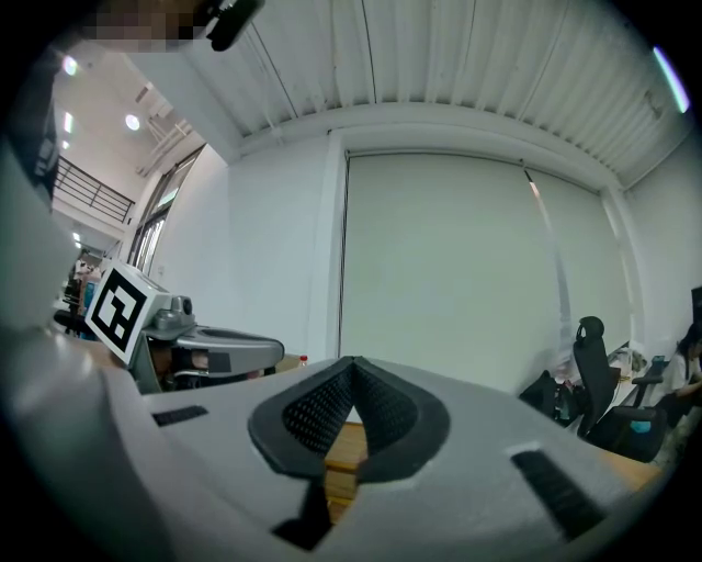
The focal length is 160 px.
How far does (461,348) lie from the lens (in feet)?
2.783

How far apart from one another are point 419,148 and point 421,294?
1297mm

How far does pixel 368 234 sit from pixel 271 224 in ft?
2.225

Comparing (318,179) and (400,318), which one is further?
(318,179)

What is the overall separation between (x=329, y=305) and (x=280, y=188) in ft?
3.242

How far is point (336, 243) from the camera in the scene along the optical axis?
100.8cm

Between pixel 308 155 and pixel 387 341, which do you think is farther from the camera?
pixel 308 155

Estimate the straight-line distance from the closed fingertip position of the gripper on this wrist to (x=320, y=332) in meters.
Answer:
0.747

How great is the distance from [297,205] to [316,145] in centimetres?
67.8

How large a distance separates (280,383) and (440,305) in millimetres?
1039

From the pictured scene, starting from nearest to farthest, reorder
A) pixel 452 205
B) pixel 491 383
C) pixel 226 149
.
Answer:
pixel 491 383
pixel 452 205
pixel 226 149

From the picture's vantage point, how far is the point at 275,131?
114.0 cm

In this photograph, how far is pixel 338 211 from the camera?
1065 mm

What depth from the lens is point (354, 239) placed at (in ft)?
3.626

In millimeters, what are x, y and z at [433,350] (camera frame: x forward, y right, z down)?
(870, 481, 441)

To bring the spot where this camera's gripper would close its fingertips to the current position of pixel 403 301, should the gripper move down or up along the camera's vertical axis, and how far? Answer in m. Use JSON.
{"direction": "down", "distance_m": 0.099}

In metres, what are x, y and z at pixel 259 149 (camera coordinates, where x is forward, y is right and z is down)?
(1.335, -0.968, -1.317)

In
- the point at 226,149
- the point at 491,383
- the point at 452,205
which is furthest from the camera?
the point at 226,149

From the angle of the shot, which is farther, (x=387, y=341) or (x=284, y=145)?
(x=284, y=145)

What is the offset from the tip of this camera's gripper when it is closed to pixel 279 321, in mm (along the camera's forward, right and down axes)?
(763, -407, 200)

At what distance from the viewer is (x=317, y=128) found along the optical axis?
1186 mm

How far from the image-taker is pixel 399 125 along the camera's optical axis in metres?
1.081

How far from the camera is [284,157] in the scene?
1235 millimetres

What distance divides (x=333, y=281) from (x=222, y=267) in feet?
2.942

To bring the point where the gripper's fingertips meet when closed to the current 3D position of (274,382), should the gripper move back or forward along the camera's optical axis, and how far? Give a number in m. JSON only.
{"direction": "back", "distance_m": 0.041}

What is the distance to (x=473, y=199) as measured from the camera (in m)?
1.050

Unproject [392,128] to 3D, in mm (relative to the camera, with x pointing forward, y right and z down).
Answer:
(1085, 331, -1227)
